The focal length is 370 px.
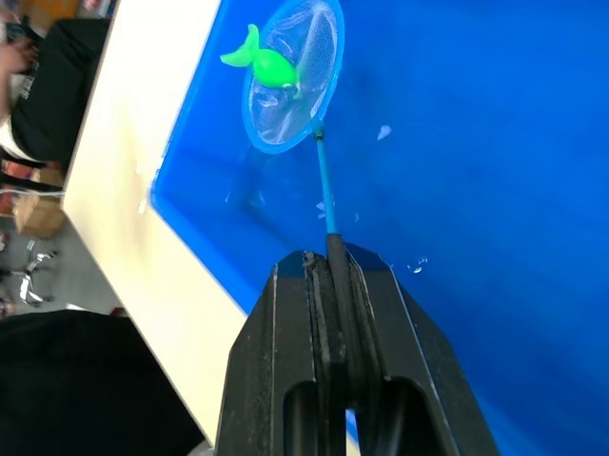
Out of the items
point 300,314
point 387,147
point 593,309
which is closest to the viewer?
point 300,314

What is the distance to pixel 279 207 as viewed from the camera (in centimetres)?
25.5

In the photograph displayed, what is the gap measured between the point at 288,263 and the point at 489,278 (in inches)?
4.90

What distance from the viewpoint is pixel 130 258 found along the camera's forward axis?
0.455 m

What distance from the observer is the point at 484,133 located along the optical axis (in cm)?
17.7

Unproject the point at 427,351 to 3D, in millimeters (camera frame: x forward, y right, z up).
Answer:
(60, 20, -20)

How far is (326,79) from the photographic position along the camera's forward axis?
161 millimetres

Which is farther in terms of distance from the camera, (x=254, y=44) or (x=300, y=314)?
(x=254, y=44)

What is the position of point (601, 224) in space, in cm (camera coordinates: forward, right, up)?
(14.4, 11.7, 0.0)

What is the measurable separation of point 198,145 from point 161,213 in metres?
0.047

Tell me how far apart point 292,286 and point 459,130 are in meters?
0.151

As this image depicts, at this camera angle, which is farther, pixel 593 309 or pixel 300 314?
pixel 593 309

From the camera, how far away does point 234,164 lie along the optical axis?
248 mm

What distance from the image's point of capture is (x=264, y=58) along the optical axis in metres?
0.177

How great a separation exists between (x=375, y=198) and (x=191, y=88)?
0.125 meters

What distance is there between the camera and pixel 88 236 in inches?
22.79

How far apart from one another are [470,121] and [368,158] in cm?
5.7

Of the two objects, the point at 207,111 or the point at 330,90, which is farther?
the point at 207,111

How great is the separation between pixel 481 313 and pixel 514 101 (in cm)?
9.8

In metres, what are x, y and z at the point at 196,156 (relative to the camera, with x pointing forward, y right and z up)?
(0.230, -0.067, 0.043)

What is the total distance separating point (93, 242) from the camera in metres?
0.558

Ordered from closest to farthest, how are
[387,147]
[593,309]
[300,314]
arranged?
[300,314] < [593,309] < [387,147]

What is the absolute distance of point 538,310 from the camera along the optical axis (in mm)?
154
